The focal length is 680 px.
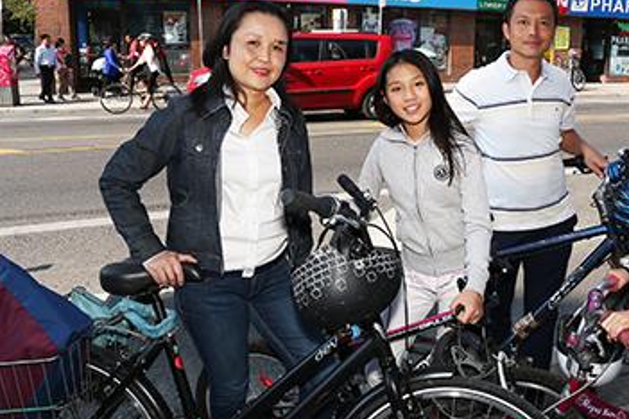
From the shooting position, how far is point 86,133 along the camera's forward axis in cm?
1310

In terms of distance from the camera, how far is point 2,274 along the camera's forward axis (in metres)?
2.36

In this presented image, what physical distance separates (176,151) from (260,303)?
69 cm

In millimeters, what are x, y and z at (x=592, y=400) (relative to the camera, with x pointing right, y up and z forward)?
(1102, -759, 2631)

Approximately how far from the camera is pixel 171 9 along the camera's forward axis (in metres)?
20.8

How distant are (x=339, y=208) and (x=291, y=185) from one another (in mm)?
504

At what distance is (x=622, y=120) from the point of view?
14359mm

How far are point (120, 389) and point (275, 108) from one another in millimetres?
1143

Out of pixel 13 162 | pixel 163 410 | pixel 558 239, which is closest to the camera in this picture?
pixel 163 410

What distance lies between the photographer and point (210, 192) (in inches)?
100

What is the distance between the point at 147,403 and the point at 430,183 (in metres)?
1.34

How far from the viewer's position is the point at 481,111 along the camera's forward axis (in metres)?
3.30

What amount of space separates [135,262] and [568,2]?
2438 centimetres

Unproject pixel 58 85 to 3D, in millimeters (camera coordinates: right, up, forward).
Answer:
(-7167, 3579, 20420)

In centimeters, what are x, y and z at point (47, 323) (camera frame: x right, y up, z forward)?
(-80, -34, 225)

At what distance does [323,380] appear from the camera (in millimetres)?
2403

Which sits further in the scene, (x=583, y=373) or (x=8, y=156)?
(x=8, y=156)

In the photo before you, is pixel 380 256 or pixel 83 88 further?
pixel 83 88

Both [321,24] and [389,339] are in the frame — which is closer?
[389,339]

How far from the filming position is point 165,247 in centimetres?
261

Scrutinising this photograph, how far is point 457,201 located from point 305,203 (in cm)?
85

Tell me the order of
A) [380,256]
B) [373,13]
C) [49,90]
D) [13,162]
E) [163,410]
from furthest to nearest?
[373,13], [49,90], [13,162], [163,410], [380,256]

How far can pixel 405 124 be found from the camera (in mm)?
2762
